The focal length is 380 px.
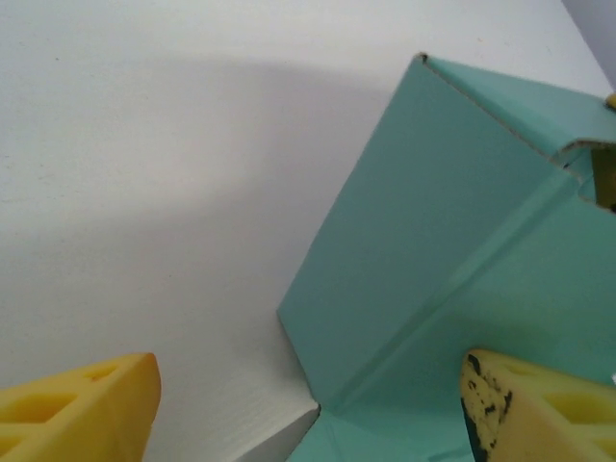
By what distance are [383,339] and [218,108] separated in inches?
4.79

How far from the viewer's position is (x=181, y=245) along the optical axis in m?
0.135

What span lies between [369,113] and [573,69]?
39.4 cm

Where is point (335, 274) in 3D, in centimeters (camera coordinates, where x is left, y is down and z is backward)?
(-0.9, 1.2, -10.8)

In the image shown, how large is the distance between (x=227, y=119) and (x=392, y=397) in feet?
0.414

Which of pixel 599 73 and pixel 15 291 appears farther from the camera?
pixel 599 73

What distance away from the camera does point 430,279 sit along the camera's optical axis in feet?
0.255

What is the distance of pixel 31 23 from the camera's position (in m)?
0.134

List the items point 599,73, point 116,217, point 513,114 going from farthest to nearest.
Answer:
point 599,73
point 116,217
point 513,114

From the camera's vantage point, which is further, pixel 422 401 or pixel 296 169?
pixel 296 169

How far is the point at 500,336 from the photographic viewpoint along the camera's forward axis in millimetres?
87

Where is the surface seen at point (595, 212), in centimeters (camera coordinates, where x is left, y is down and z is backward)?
(-5.0, -0.3, -6.4)

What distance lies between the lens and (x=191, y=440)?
116 mm

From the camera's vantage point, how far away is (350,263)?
0.333ft

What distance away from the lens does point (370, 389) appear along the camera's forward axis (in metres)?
0.100

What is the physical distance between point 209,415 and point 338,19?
0.747ft

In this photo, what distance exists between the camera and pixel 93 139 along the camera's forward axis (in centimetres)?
13.2
